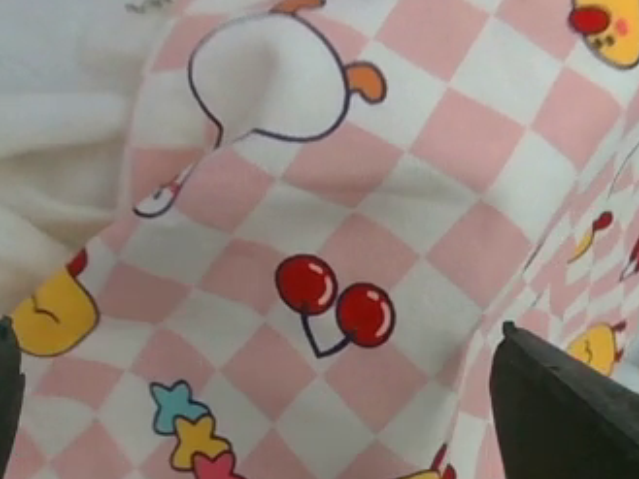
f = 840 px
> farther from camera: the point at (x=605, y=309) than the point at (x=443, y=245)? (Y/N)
Y
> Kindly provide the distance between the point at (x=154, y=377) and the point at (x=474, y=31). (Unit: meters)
0.097
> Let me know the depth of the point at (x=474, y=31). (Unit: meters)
0.157
